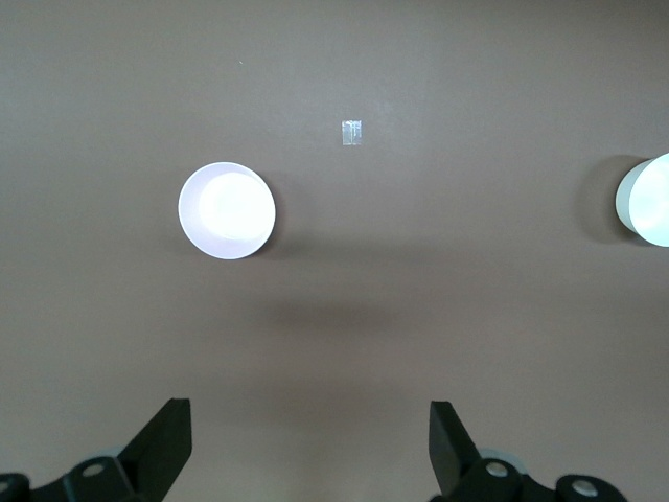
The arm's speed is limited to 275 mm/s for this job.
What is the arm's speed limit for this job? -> 275 mm/s
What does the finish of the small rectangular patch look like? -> Shiny and silvery
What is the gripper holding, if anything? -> Nothing
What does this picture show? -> Two pale, round cup-like or bowl-like objects and a small shiny rectangular patch on a plain grey-brown surface, with two black gripper fingers at the bottom edge.
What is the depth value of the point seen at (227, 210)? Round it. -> It's roughly 54 cm from the lens.
